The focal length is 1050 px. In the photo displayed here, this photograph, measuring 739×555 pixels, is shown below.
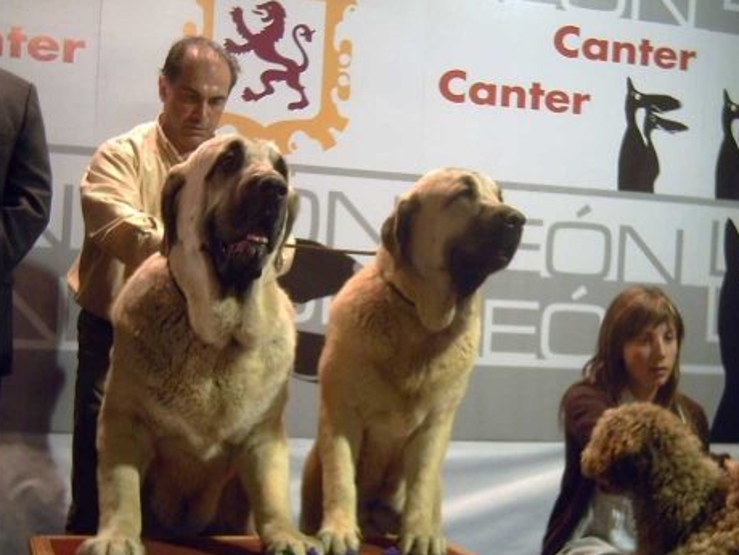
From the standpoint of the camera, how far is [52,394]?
3250 mm

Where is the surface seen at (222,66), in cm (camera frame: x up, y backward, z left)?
(53, -265, 37)

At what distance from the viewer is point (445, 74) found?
3577 mm

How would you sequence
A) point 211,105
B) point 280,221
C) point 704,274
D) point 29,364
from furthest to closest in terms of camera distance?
point 704,274
point 29,364
point 211,105
point 280,221

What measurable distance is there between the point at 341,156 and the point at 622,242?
1.07m

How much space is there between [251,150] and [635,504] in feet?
3.50

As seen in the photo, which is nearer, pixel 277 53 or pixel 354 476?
pixel 354 476

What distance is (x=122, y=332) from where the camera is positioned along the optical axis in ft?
6.92

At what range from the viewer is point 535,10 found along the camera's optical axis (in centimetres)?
367

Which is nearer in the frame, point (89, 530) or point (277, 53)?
point (89, 530)

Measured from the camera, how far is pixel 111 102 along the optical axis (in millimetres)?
3282

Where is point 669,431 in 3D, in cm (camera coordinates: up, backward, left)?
(-31, -213, -61)

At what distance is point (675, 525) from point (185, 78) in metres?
1.54

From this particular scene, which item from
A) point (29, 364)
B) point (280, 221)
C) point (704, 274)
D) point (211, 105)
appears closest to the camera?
point (280, 221)

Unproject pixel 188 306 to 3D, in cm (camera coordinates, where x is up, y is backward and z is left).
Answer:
(-6, -207, 36)

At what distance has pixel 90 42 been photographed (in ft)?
10.7

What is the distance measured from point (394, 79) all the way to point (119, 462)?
187cm

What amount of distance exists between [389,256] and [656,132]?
72.9 inches

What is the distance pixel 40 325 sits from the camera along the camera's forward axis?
325cm

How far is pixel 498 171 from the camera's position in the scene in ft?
12.0

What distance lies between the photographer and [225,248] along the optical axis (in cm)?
201

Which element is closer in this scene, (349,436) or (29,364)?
(349,436)

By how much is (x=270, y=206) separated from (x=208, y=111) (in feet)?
2.48
